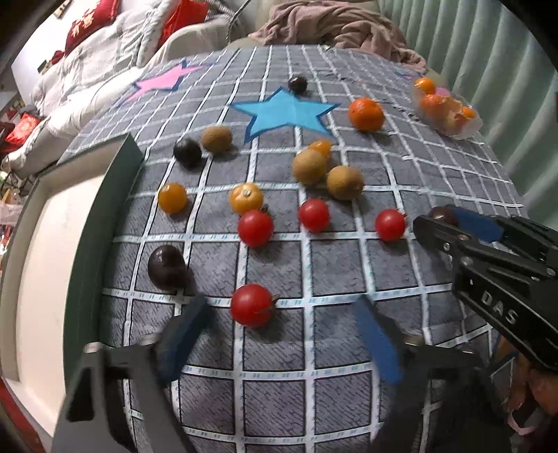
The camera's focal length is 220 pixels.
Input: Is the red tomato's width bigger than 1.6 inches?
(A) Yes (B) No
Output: B
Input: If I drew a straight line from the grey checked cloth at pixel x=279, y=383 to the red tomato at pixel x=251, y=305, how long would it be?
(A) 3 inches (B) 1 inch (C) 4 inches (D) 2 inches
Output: D
